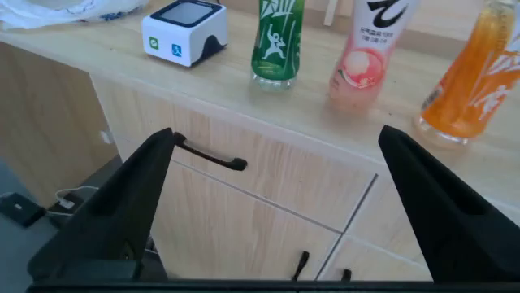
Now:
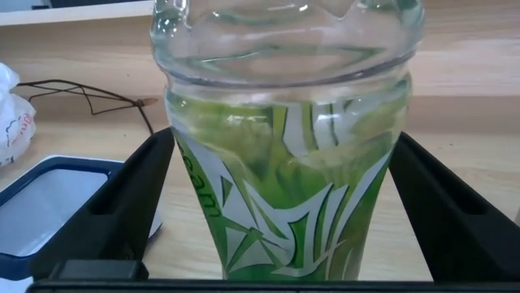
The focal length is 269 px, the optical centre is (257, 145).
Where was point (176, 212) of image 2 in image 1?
[234, 44]
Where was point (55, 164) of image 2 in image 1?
[186, 0]
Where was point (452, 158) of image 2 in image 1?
[394, 56]
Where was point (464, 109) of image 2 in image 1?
[429, 37]
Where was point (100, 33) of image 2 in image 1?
out of view
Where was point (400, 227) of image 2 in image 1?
hidden
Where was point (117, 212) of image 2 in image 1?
on the gripper
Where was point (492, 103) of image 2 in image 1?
[451, 38]
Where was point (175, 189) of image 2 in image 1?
[234, 36]
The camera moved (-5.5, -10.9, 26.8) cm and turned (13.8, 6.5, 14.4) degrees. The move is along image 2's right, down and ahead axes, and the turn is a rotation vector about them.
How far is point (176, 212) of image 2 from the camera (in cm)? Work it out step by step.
Match in image 1: (234, 44)
Lens distortion: small
Without the rotation = (234, 44) rotated by (-13.8, -6.5, -14.4) degrees = (189, 123)
Disparity in y = 123 - 212 = -89 px
Pixels from centre = 123 - 145 = -22 px
Depth = (focal length * move down - pixels from centre * move ahead) / disparity = (269 * (-10.9) - (-22) * 26.8) / (-89) = (-2932.1 - (-589.6)) / (-89) = -2342.5 / (-89) = 26.3 cm
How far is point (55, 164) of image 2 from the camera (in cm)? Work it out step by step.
Match in image 1: (186, 0)
Lens distortion: small
Without the rotation = (186, 0) rotated by (-13.8, -6.5, -14.4) degrees = (135, 95)
Disparity in x = 135 - 55 = 80 px
Pixels from centre = 135 - 257 = -122 px
Depth = (focal length * move right - pixels from centre * move ahead) / disparity = (269 * (-5.5) - (-122) * 26.8) / 80 = (-1479.5 - (-3269.6)) / 80 = 1790.1 / 80 = 22.4 cm
